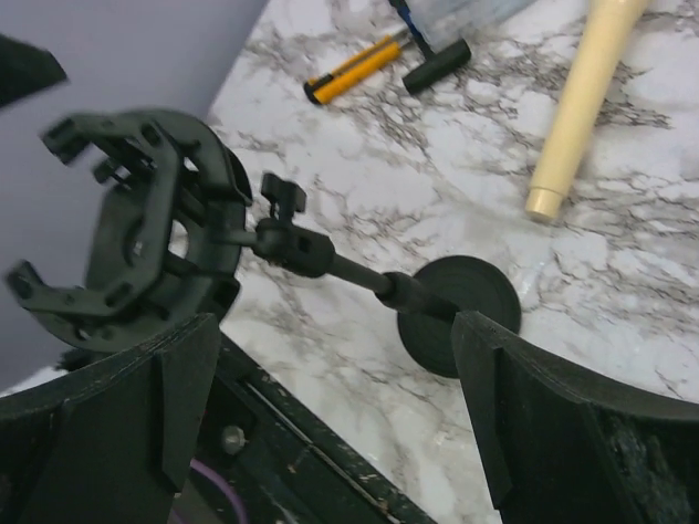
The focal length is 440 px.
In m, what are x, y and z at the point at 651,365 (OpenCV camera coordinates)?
(0.222, 0.076, 0.313)

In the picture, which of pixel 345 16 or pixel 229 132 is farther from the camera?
pixel 229 132

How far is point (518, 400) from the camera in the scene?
9.2 centimetres

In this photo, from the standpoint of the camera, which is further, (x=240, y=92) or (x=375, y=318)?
(x=240, y=92)

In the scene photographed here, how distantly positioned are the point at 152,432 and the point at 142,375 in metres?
0.015

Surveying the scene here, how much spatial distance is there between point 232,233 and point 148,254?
0.034 metres

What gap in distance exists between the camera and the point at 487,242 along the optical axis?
394 millimetres

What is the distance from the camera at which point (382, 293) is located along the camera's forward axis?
25.9 cm

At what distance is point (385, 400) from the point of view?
40.6cm

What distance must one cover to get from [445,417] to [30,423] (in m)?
0.357

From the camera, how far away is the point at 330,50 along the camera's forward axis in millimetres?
551

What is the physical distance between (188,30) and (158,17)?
0.044m

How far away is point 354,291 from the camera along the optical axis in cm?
45.0

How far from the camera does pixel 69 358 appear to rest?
401 millimetres

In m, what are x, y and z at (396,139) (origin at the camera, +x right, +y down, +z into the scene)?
(0.051, -0.132, 0.469)

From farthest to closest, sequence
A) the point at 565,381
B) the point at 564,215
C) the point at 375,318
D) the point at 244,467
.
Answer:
the point at 244,467, the point at 375,318, the point at 564,215, the point at 565,381

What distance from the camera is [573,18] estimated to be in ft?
1.329
